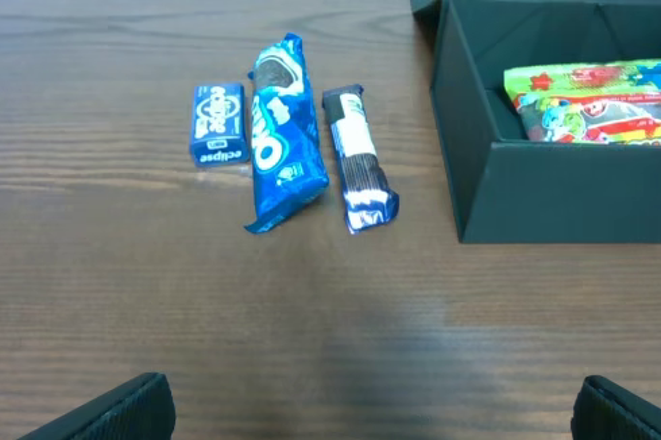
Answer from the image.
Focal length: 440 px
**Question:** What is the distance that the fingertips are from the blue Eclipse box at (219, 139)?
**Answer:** 256 mm.

